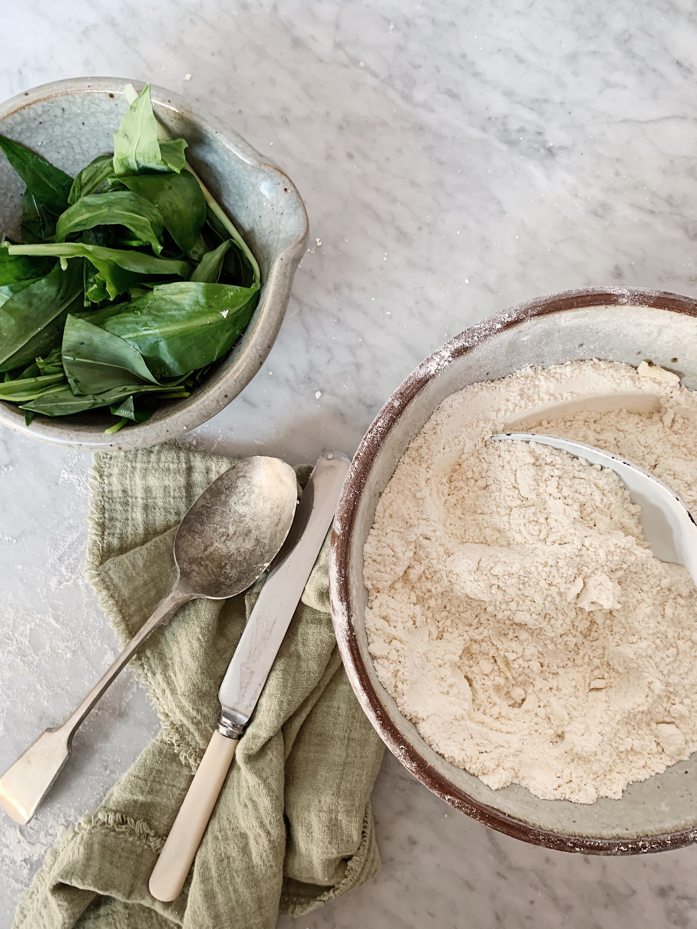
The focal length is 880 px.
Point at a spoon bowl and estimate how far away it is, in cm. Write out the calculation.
Location: (235, 528)
Edges: (190, 593), (282, 461)
Apparent size = sqrt((282 - 190)**2 + (593 - 461)**2) = 161 px
Actual size ~ 8.0 cm
Distance = focal length * actual size / apparent size = 880 * 8.0 / 161 = 43.7 cm
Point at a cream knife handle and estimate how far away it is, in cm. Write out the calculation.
Location: (192, 818)
Edges: (159, 898), (226, 737)
Apparent size = sqrt((226 - 159)**2 + (898 - 737)**2) = 174 px
Actual size ~ 8.7 cm
Distance = focal length * actual size / apparent size = 880 * 8.7 / 174 = 44.0 cm
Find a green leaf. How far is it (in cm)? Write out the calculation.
Location: (110, 262)
Edges: (8, 247), (189, 275)
Apparent size = sqrt((189 - 8)**2 + (275 - 247)**2) = 183 px
Actual size ~ 8.2 cm
Distance = focal length * actual size / apparent size = 880 * 8.2 / 183 = 39.4 cm
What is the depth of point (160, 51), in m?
0.466
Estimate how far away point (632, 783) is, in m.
0.394
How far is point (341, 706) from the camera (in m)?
0.447
